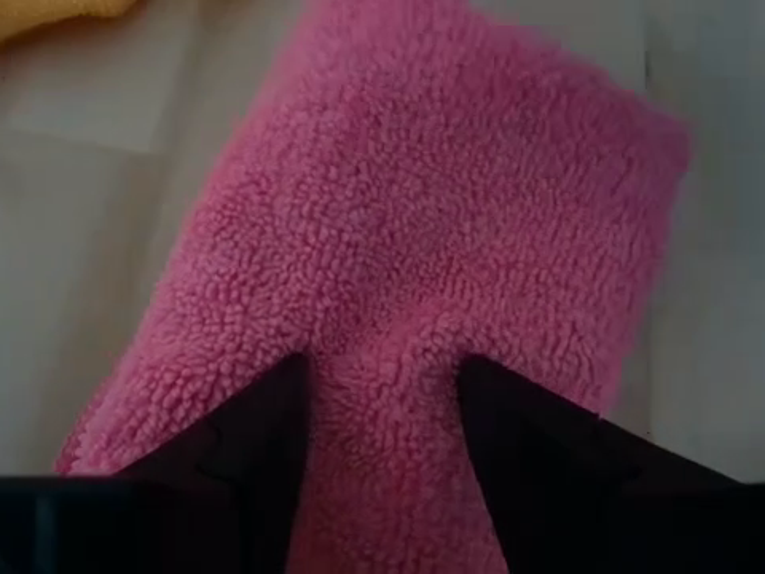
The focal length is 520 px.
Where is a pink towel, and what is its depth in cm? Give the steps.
Position in the image: (427, 225)
Edges: (303, 487), (543, 42)
Span in pixels = √((543 − 303)² + (487 − 42)²) = 506 px
Real span ≈ 11.7 cm
Distance = focal length × real span ÷ span in pixels = 520 × 11.7 ÷ 506 = 12.0 cm
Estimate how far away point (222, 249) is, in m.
0.108
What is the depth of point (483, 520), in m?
0.102
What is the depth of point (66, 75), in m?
0.143
